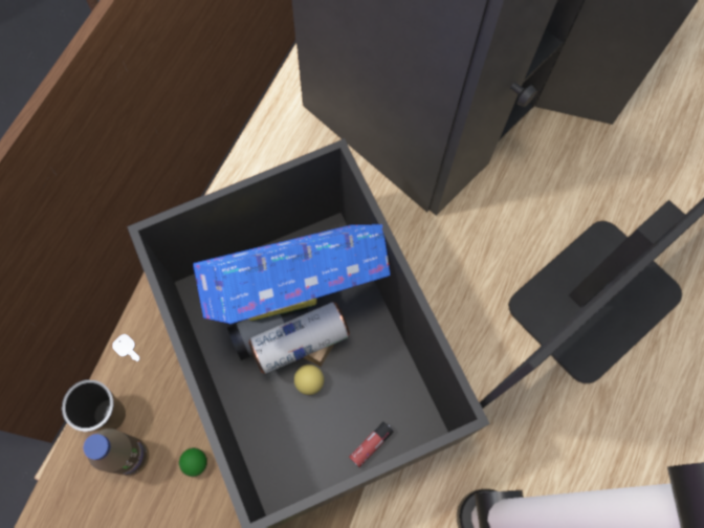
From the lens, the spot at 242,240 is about 108.7cm away.
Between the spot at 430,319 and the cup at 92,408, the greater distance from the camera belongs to the cup at 92,408.
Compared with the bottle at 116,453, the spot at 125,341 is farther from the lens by 17.3cm.
